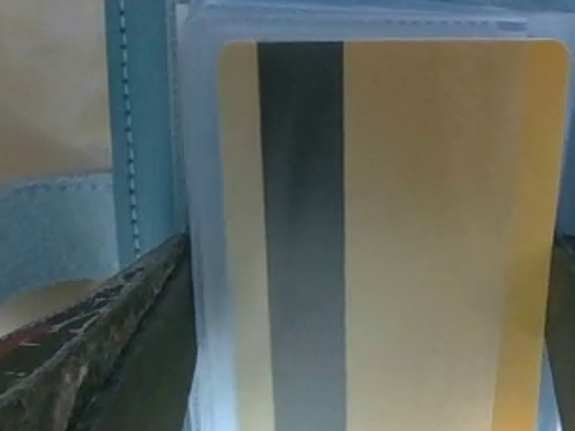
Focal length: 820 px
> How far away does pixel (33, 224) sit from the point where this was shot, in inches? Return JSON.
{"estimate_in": 6.3}
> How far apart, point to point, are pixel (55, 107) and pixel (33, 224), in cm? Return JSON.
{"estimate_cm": 2.2}
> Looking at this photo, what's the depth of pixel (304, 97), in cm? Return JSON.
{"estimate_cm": 12.6}
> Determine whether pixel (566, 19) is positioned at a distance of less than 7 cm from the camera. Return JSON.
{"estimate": false}
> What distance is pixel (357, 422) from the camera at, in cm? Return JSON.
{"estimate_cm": 14.8}
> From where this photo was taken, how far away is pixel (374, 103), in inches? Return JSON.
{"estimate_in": 5.0}
